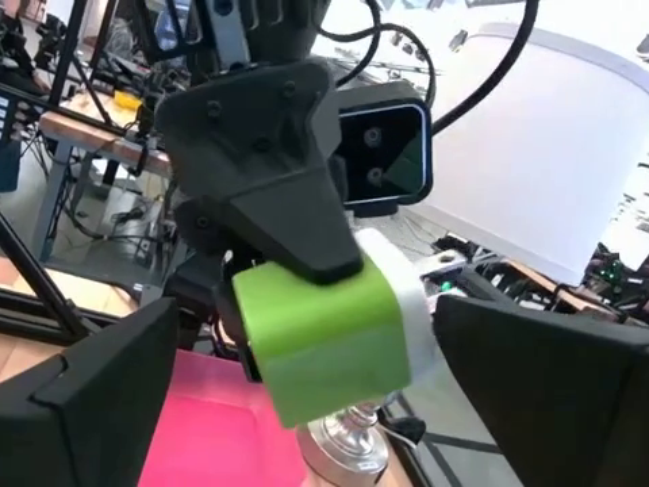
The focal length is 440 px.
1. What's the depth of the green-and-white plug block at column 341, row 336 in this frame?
about 9.0 centimetres
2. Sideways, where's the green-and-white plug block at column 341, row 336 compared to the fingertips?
right by 0.4 centimetres
